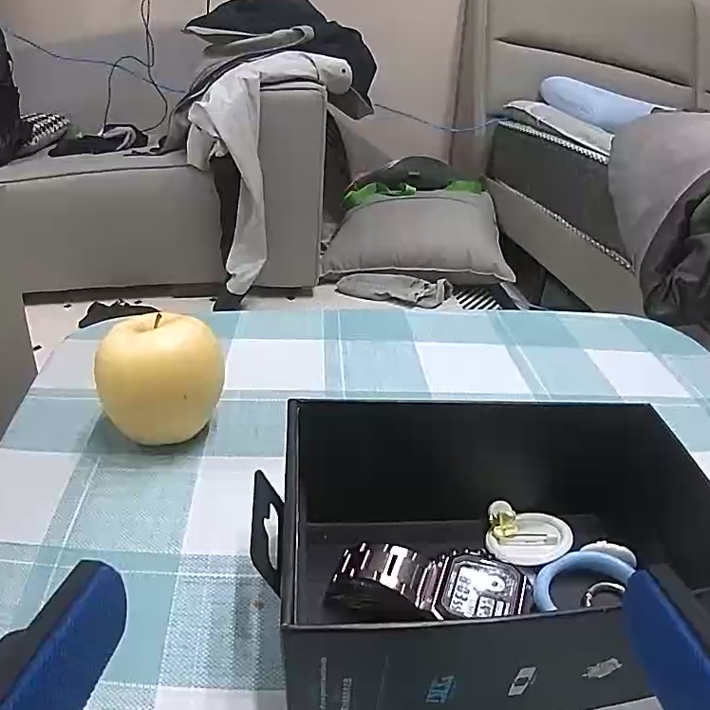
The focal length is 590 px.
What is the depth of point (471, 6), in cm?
157.6
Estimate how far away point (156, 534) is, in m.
0.267
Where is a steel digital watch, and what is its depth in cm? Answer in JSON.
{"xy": [448, 584], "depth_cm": 22.6}
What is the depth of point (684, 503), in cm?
22.7
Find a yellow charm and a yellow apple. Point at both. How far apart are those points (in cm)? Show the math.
Yellow charm: at (504, 524), depth ≈ 27.6 cm
Yellow apple: at (160, 378), depth ≈ 28.8 cm
Gap across the image ≈ 18.8 cm
Depth gap = 28.8 - 27.6 = 1.2 cm
Distance = √(gap across the image² + depth gap²) = √(18.8² + 1.2²) = 18.8 cm
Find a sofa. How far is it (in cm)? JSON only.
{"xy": [144, 207], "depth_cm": 118.2}
